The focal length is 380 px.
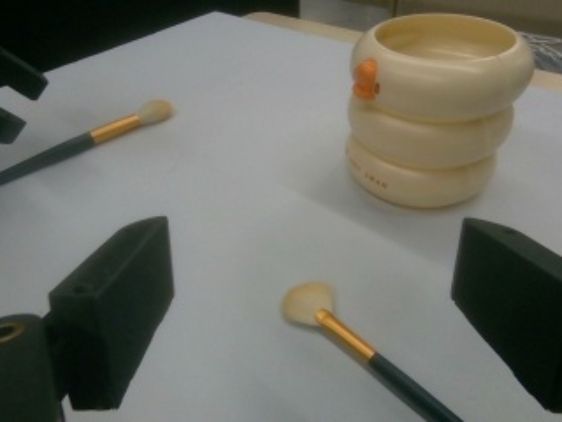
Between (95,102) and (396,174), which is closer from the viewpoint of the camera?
(396,174)

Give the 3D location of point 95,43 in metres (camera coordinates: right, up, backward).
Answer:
(-0.308, 0.279, -0.628)

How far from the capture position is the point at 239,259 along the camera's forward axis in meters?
0.241

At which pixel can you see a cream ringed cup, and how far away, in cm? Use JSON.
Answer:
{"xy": [432, 113], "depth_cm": 20.8}

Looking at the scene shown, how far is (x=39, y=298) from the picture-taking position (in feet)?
0.752

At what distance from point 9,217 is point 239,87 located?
255mm

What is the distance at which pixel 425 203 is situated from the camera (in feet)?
0.824

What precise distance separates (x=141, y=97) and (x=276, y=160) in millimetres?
201

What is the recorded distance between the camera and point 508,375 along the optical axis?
0.586 ft

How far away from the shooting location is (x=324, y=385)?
0.593 feet

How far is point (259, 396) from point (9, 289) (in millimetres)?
173

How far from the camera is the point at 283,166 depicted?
1.018 ft

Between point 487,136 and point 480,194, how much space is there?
0.211ft

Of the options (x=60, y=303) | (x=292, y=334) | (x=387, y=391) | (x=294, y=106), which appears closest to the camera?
(x=60, y=303)

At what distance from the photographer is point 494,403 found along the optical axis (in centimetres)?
17.0

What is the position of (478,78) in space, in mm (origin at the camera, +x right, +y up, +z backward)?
(102, 68, -197)

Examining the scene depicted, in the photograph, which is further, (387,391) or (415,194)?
(415,194)

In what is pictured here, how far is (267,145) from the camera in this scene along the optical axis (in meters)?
0.335
